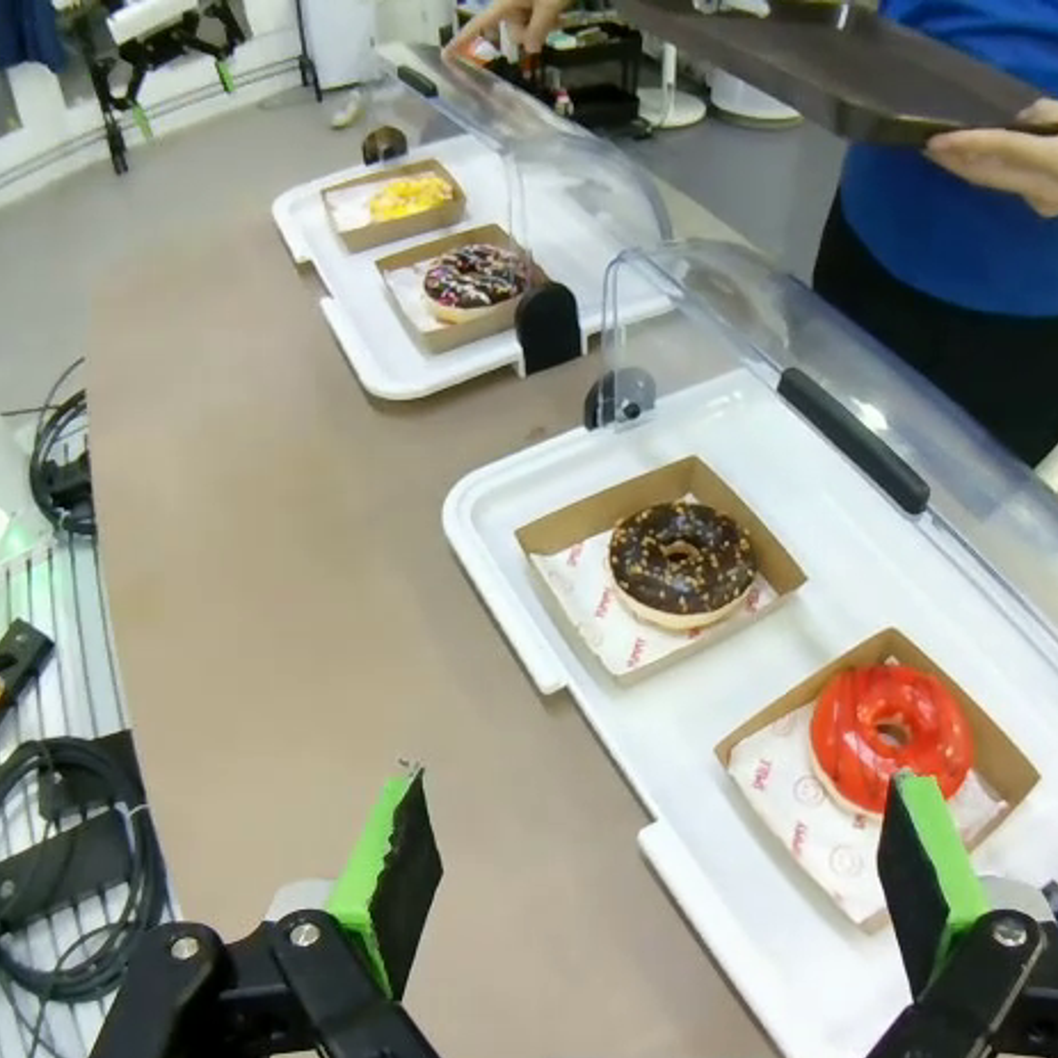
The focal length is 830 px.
What's the minimum gripper opening that fits around the chocolate donut at (682,560)? Close to 90 mm.
Tell me how far into the scene the chocolate donut at (682,560) sits, measured from the camera. I'd estimate 513 mm.
What's the distance between the chocolate donut at (682,560) and the boxed red donut at (830,839)? I get 191 mm.
What distance is the boxed red donut at (830,839) from the camera at? The depth is 431 mm.
